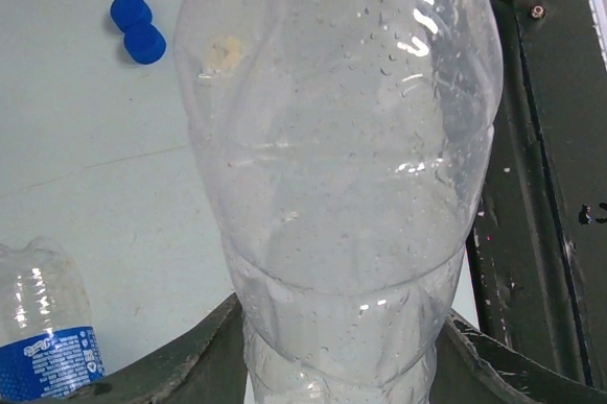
The blue cap at (143, 39): how wide (centimetres)? Round it. Digits only. Answer: 3
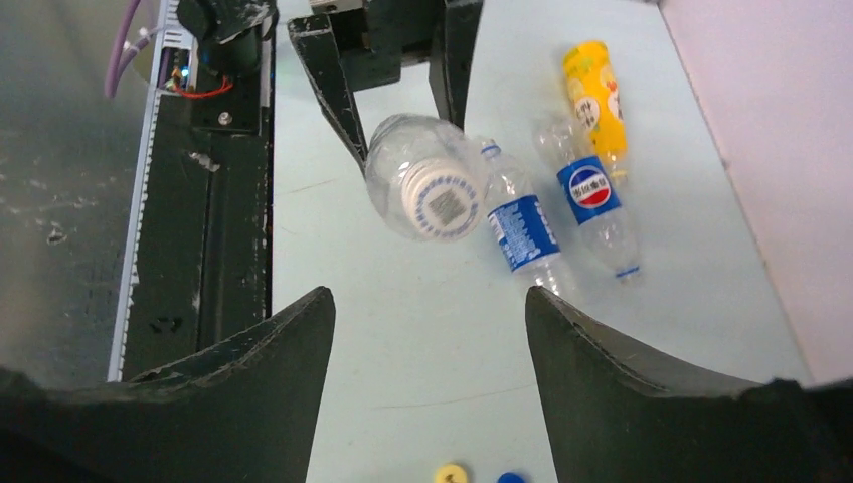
The yellow-orange bottle at (590, 79): how wide (centimetres)? Round it. Digits only. Answer: 5
